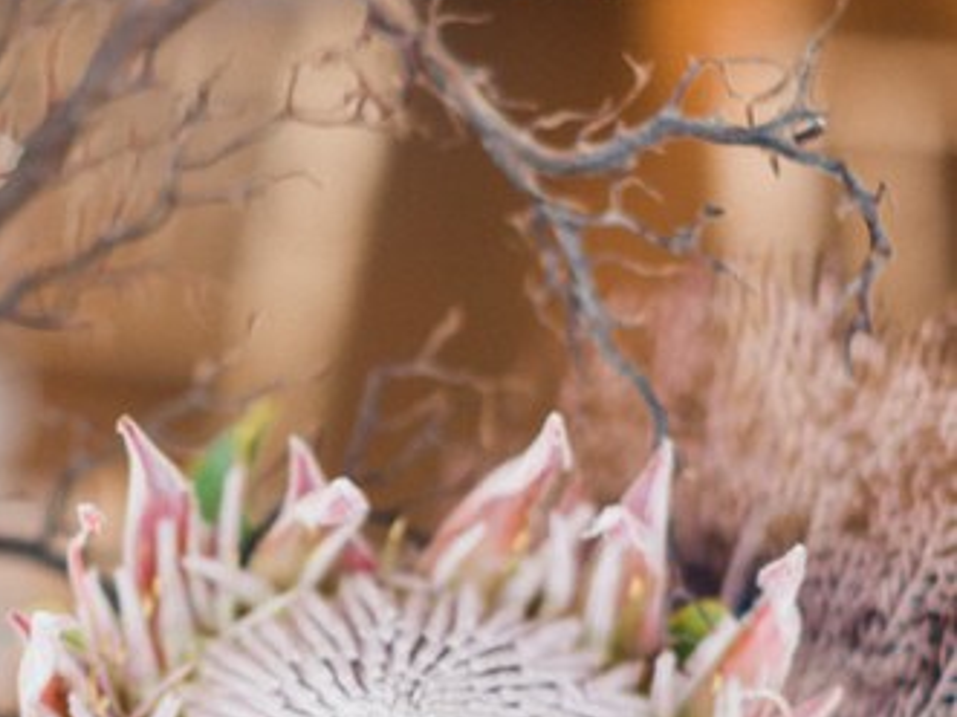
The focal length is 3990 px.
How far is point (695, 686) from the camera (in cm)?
59.4
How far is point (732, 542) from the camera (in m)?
0.621
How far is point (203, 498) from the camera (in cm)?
62.5
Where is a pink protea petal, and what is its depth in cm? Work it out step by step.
Location: (631, 562)
Edges: (617, 651), (660, 443)
Size in the image = sqrt((660 - 617)**2 + (651 - 443)**2) = 212 px
Real size ~ 3.2 cm
Distance from the camera = focal length * real size / size in the image = 3990 * 3.2 / 212 = 60.2 cm
